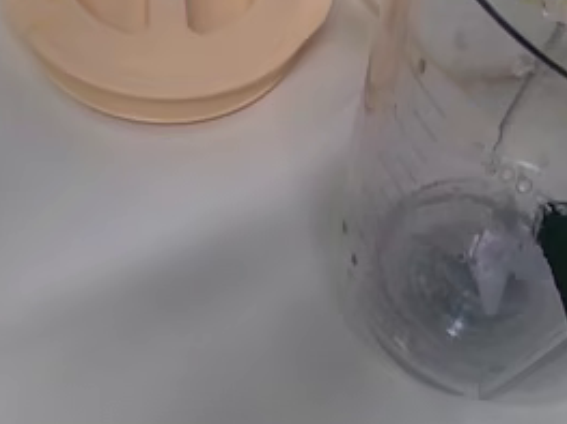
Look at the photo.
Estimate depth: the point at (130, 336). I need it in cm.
I'd say 28.1 cm.
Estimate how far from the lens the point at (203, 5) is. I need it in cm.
Looks like 35.4 cm.
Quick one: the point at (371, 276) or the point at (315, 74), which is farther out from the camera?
Probably the point at (315, 74).
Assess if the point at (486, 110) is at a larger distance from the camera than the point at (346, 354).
No.
